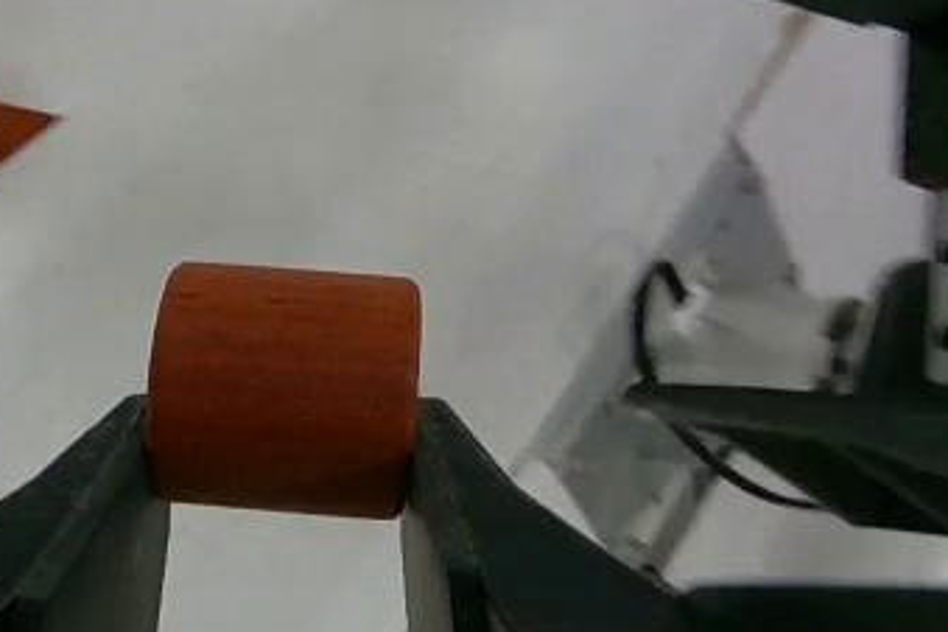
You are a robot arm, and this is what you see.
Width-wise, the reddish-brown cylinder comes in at 3.3 centimeters.
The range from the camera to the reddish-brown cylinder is 13.3 centimeters.
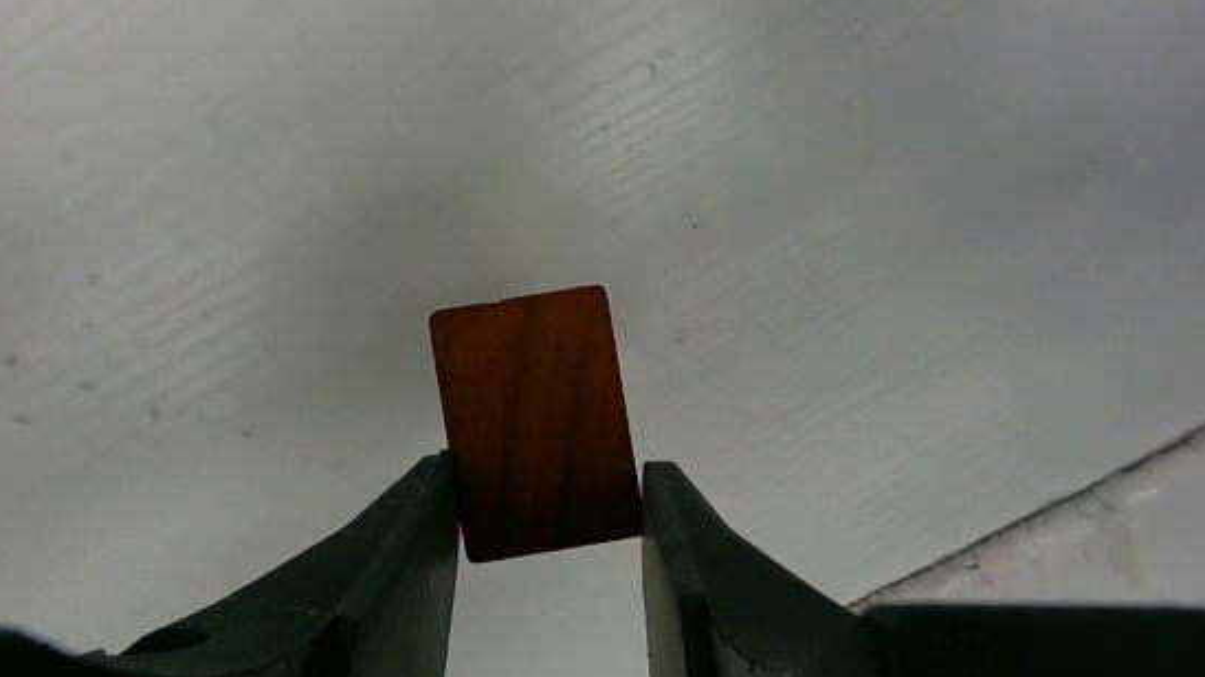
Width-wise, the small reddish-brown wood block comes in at 3.0 centimeters.
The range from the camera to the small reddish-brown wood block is 14.6 centimeters.
